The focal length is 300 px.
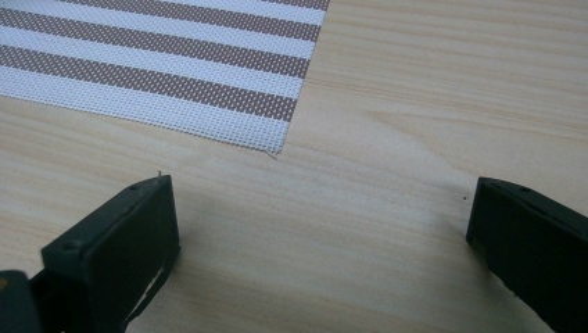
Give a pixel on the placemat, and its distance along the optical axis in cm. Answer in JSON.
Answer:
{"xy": [172, 63], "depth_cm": 13.2}

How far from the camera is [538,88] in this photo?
0.123 meters

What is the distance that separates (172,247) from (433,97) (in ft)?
0.366

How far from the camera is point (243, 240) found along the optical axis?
0.319ft

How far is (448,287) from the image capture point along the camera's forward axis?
0.090 meters

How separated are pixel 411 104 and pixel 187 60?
0.097 m

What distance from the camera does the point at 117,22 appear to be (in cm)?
14.4

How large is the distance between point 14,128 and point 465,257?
172 mm

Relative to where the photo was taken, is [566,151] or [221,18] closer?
[566,151]

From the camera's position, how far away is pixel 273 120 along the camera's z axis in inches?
4.64

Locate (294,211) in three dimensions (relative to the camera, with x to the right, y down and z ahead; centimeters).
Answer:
(0.1, 1.5, 10.2)

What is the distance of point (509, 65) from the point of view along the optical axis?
0.129 m

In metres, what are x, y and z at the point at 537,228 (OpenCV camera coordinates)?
(0.053, 0.013, 0.064)

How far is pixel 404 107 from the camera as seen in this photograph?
12.1cm

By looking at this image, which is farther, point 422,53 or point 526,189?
point 422,53

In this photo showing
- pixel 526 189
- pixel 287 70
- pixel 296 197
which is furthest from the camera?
pixel 287 70

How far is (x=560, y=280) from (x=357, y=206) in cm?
5.4

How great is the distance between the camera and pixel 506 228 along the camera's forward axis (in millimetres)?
72
